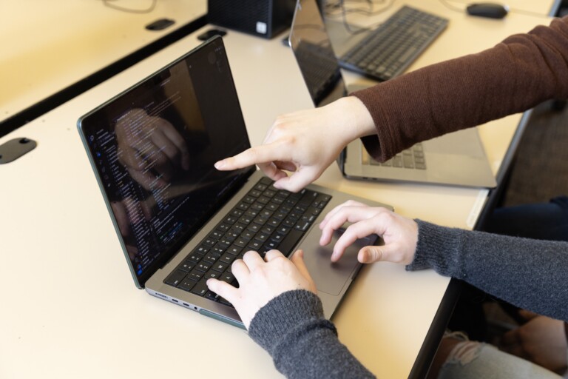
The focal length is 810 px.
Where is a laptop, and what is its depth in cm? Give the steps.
Pixel: (200, 196)
Edges: (115, 96), (326, 316)
Span in the image = sqrt((326 - 115)**2 + (316 - 96)**2) = 305 px
True span ~ 37.0 cm
Distance from the camera = focal length * true span / span in the image = 810 * 37.0 / 305 = 98.3 cm
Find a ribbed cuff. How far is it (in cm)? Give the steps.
Pixel: (284, 317)
Edges: (250, 336), (319, 297)
Span in the image = sqrt((319 - 250)**2 + (336 - 297)**2) = 79 px
True span ~ 8.7 cm
Distance from the camera = focal length * true span / span in the image = 810 * 8.7 / 79 = 89.2 cm
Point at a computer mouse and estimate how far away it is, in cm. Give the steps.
Pixel: (488, 9)
Edges: (466, 8), (508, 11)
Span in the image = sqrt((508 - 466)**2 + (11 - 8)**2) = 42 px
True span ~ 8.8 cm
Distance from the camera = focal length * true span / span in the image = 810 * 8.8 / 42 = 169.7 cm
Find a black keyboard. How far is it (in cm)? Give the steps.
Pixel: (248, 234)
Edges: (173, 286), (313, 191)
Span in the image = sqrt((313 - 173)**2 + (286 - 191)**2) = 169 px
True span ~ 21.4 cm
Distance from the camera = focal length * true span / span in the image = 810 * 21.4 / 169 = 102.6 cm
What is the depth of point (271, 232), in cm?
102.4
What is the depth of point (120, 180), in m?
0.903
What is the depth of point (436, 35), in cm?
159.3
